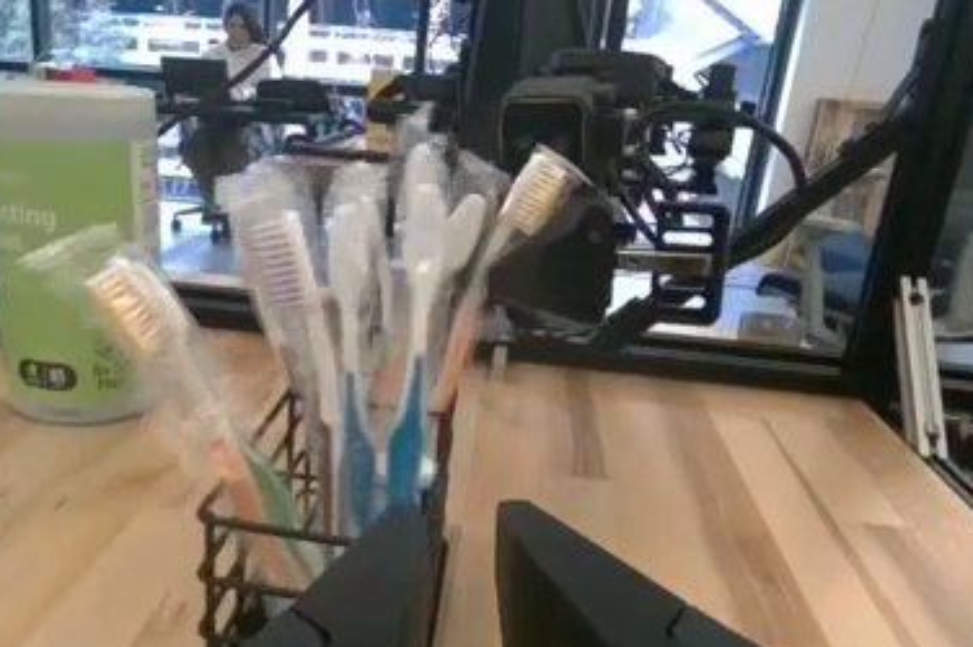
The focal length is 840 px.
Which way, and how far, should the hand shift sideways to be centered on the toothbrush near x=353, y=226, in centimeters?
2.3 cm to the left.
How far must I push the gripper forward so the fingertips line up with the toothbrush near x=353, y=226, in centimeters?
17.1 cm.
